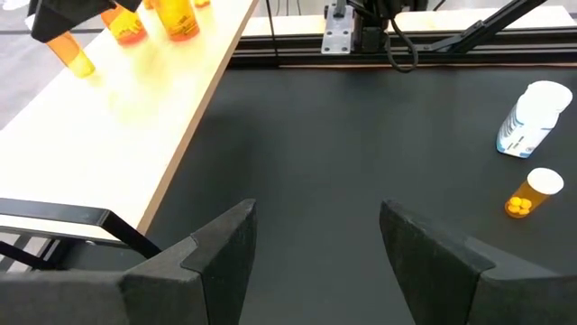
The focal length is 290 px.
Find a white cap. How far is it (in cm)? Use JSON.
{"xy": [544, 179], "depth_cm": 27.6}
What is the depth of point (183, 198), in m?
0.390
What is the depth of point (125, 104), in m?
0.282
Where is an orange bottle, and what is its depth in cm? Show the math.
Position in the image: (121, 19)
Edges: (112, 33), (137, 15)
Size in the image = √((137 − 112)² + (33 − 15)²) = 31 px
Physical size ≈ 3.6 cm
Depth = focal length × physical size / size in the image = 290 × 3.6 / 31 = 33.7 cm
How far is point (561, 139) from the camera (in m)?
0.370
